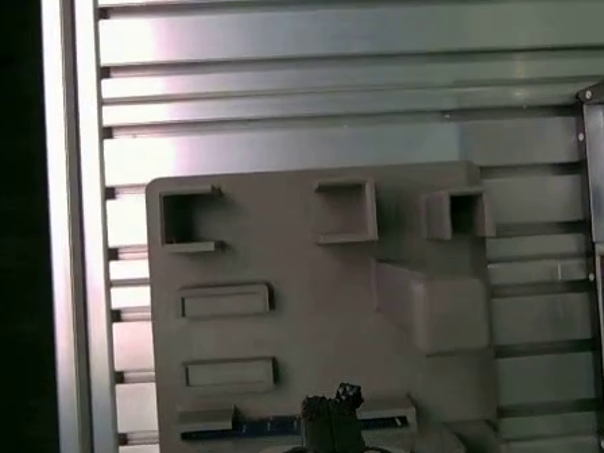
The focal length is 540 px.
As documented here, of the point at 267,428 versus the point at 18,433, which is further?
the point at 18,433

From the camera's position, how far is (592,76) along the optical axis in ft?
1.178

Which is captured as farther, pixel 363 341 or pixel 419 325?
pixel 363 341

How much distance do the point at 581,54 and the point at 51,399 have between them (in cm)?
115.2

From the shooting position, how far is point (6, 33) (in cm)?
111.8

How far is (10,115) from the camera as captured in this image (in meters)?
1.118

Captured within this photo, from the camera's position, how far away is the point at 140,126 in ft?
1.136

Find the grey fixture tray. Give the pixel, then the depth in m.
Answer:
[297, 258], 0.342 m

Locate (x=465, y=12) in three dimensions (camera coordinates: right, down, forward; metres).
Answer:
(0.110, -0.144, 0.354)

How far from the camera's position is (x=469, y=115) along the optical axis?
13.99 inches

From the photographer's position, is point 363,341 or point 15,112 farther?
point 15,112

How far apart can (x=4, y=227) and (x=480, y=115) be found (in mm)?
1073

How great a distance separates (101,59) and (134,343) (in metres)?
0.186

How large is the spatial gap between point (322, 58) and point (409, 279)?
0.185 metres

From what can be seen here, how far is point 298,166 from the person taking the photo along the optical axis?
1.141ft

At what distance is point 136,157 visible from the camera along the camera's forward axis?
0.345 metres

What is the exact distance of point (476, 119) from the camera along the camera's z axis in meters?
0.355

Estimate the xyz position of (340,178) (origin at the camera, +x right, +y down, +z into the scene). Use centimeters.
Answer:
(2.2, -2.7, 30.6)
